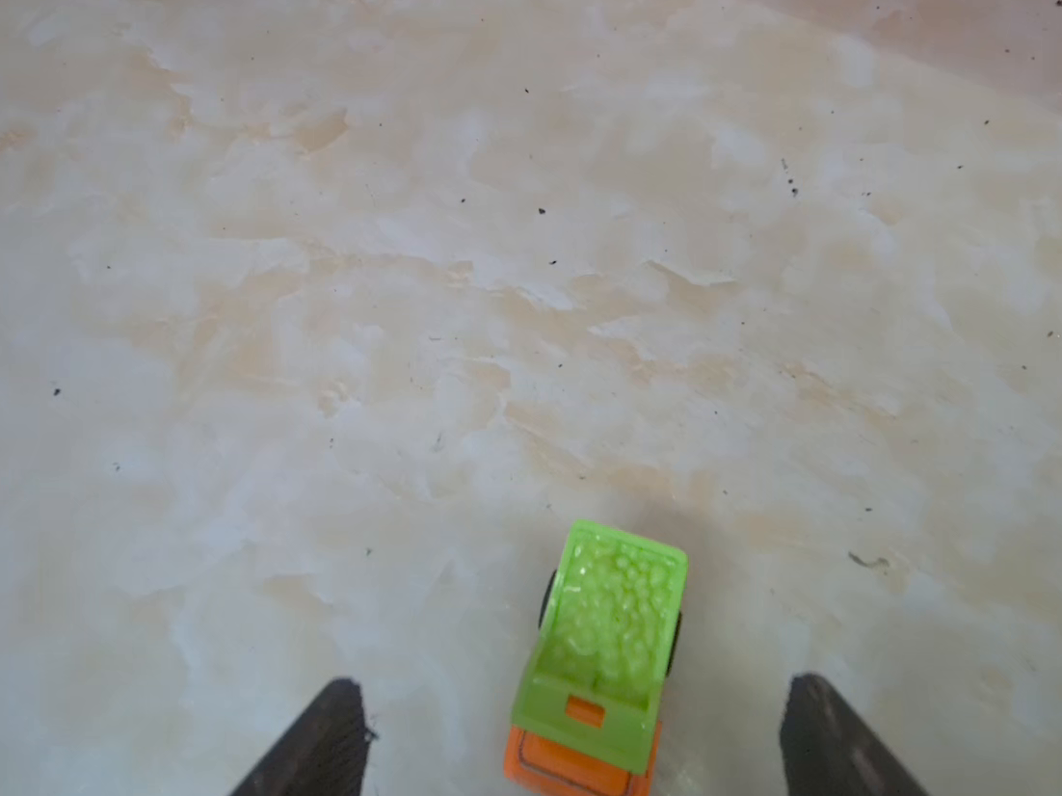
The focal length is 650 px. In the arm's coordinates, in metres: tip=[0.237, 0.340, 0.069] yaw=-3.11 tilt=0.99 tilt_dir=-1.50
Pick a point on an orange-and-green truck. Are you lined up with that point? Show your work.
Orange-and-green truck: pixel (616, 622)
Going straight down, the gripper lands at: (578, 723)
Error right in the picture ≈ 0.007 m
Error up in the picture ≈ 0.016 m
Picture right, in the arm's axes = (cos(yaw), sin(yaw)) = (cos(-3.11), sin(-3.11)) = (-1.000, -0.032)
Picture up, in the arm's axes = (-sin(yaw), cos(yaw)) = (0.032, -1.000)
Move = error right × picture right + error up × picture up = 0.007 × (-1.000, -0.032) + 0.016 × (0.032, -1.000) = (-0.006, -0.016) m
Goal = tip + move = (0.237, 0.340) + (-0.006, -0.016) = (0.231, 0.324) m
Distance to move = √((-0.006)² + (-0.016)²) = 0.017 m
Lined up (within 0.02 m)? 0.017 < 0.02, so yes
